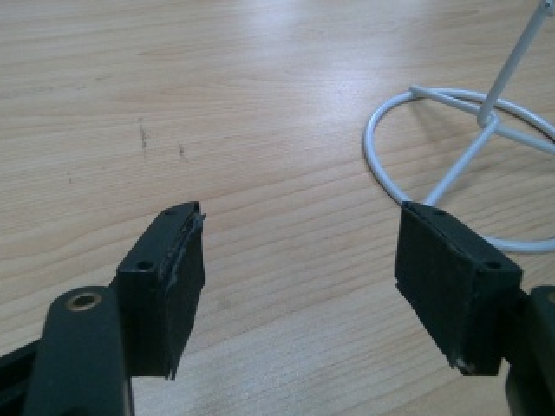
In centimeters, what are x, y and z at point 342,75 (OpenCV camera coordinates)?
(4.9, -10.1, 28.8)

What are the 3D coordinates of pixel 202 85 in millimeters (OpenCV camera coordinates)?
(-54, -88, 267)

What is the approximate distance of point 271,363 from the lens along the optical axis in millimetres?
152

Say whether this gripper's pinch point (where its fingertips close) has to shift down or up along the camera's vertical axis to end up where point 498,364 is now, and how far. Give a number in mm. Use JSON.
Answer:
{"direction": "down", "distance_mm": 24}

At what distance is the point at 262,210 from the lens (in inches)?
7.88

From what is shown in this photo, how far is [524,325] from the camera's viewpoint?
0.222ft

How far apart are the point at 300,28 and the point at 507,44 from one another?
0.182 metres

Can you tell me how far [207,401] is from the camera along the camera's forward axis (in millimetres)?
141

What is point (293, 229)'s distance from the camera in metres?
0.194

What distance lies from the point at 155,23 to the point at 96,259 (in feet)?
0.778

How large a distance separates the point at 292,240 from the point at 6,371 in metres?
0.141

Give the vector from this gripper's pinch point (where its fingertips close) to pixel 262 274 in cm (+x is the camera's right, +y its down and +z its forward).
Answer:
(-1.2, 2.4, 6.2)

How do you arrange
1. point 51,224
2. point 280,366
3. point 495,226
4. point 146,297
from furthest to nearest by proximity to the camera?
point 495,226
point 51,224
point 280,366
point 146,297

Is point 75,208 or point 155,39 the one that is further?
point 155,39

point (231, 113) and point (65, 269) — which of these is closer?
point (65, 269)

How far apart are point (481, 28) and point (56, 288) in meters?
0.398

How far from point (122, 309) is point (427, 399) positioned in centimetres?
13.0

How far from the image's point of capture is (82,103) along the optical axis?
0.246 m

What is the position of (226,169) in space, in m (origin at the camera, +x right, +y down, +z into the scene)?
(-0.030, -0.023, 0.217)

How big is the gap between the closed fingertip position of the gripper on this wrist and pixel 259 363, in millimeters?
68

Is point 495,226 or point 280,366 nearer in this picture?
point 280,366

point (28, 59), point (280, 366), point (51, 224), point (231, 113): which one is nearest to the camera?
point (280, 366)

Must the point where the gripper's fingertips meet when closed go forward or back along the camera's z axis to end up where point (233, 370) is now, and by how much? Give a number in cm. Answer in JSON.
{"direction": "forward", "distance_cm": 3.5}

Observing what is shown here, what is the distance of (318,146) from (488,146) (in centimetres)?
11.1

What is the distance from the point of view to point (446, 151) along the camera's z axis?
9.48 inches

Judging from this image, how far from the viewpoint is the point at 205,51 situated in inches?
11.68

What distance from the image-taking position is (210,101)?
256mm
